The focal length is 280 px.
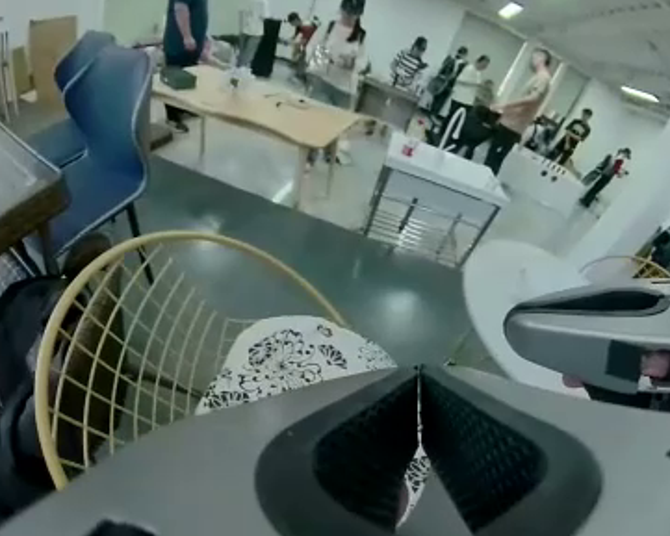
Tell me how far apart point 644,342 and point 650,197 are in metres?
1.655

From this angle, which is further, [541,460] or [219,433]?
[219,433]

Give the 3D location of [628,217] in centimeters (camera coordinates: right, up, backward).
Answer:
(149.4, 21.2, -92.3)

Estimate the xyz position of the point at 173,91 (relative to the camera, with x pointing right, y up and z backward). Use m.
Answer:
(-1.069, 1.023, -1.528)

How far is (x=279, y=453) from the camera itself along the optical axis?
61 mm

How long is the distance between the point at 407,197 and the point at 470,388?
1410 mm

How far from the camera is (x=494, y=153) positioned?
2.734m

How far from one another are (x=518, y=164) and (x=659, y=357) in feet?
13.687

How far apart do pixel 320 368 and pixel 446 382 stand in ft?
1.587

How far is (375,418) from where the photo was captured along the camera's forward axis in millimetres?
82

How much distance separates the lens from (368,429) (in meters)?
0.079

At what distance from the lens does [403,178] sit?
4.295 feet

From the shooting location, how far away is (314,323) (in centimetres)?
59.8

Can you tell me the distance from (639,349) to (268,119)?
1721 mm

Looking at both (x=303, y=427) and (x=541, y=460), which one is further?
(x=303, y=427)

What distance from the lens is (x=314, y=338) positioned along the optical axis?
1.885 feet

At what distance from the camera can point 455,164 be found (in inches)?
51.68

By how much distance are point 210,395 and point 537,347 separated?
522mm

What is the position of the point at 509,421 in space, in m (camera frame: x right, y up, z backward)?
(0.041, -0.041, -0.058)

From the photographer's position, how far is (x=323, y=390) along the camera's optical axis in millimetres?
91
